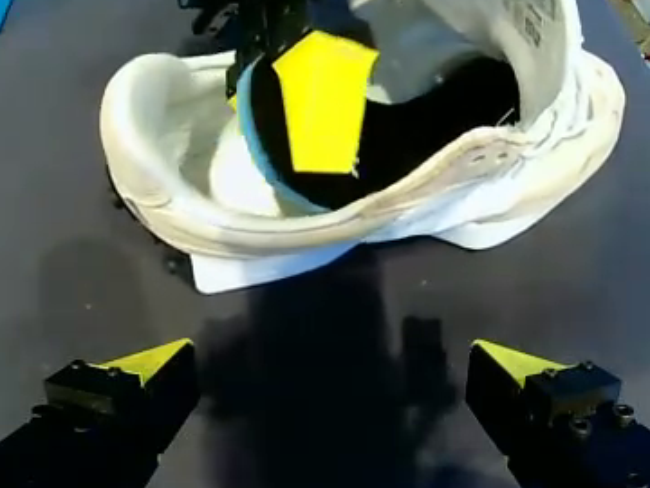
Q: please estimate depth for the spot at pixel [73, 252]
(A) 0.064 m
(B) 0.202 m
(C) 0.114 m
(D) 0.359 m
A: (B)
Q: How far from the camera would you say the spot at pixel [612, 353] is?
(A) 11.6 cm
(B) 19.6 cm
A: (B)
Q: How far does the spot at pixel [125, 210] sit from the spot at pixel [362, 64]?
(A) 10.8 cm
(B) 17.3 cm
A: (B)
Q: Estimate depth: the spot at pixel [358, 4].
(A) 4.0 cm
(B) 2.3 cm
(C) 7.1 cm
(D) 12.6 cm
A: (D)
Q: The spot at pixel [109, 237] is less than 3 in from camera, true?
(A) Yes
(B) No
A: (B)
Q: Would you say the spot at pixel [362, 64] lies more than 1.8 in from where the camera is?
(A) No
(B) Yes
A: (B)
